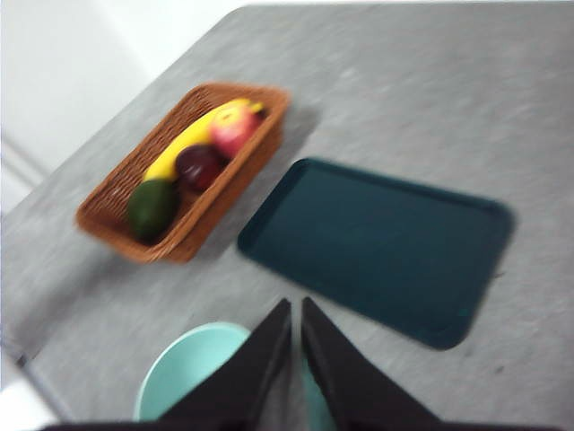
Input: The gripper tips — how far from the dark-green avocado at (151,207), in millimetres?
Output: 428 millimetres
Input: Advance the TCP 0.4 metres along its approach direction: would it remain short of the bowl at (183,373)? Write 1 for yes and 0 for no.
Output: 0
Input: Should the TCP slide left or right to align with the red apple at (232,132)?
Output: left
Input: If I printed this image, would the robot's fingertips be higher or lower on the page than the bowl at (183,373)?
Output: higher
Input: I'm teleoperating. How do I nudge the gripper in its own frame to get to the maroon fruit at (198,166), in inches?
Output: left: 4.8 inches; down: 2.3 inches; forward: 15.6 inches
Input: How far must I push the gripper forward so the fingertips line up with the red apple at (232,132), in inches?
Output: 16.4 inches
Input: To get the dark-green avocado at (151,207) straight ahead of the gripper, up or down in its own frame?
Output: down
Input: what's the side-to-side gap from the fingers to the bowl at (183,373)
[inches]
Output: left: 4.1 inches
